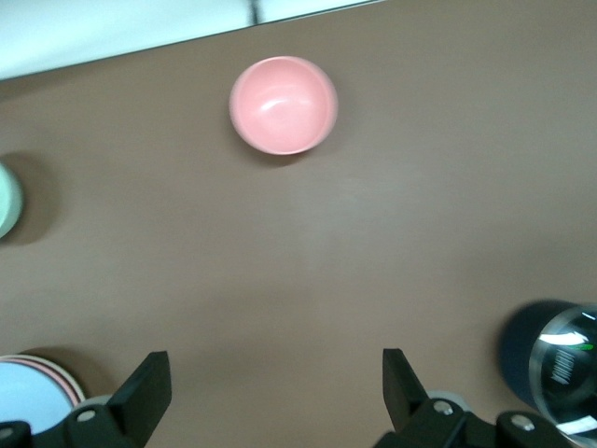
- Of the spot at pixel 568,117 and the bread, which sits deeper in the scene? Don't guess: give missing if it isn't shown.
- missing
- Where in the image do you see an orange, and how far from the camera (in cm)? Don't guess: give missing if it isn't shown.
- missing
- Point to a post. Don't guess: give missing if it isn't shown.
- missing
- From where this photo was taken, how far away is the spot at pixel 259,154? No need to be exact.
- The depth is 53 cm.
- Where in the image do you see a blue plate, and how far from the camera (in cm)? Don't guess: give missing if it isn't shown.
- 28,409, 46 cm
